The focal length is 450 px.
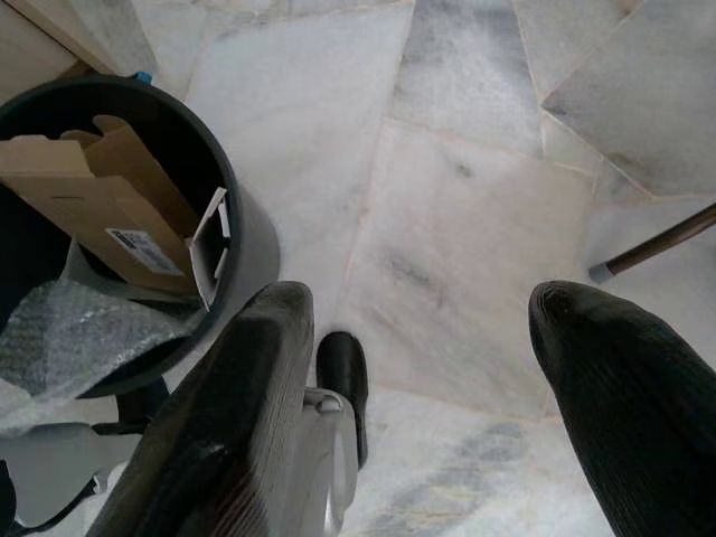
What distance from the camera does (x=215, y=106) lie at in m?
0.668

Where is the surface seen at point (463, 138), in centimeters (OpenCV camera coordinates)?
(15.0, -17.6, 63.7)

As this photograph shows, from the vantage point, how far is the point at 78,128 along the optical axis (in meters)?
0.442

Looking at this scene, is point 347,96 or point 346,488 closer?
point 346,488

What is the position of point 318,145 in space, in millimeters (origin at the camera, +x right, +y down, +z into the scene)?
(-56, -168, 649)

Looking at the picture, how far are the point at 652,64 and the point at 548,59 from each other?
0.144m

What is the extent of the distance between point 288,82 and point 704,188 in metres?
0.607

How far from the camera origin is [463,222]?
0.632m

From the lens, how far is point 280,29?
0.664m

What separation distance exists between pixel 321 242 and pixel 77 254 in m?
0.297

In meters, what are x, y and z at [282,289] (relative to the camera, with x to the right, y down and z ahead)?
(-0.015, 0.005, 0.090)

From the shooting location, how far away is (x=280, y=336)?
0.070 meters

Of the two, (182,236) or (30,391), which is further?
(182,236)

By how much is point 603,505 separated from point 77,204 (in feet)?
1.607

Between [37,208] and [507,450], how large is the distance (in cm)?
63.3

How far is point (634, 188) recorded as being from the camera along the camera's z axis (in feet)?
2.057

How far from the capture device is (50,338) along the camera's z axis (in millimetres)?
372

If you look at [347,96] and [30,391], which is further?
[347,96]

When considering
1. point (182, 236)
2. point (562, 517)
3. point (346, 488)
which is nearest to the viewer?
point (346, 488)

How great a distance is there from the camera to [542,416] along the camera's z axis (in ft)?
2.018

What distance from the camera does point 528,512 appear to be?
0.611 meters

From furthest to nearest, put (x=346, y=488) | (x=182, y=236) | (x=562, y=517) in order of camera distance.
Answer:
(x=562, y=517)
(x=182, y=236)
(x=346, y=488)

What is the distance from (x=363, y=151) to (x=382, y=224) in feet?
0.354
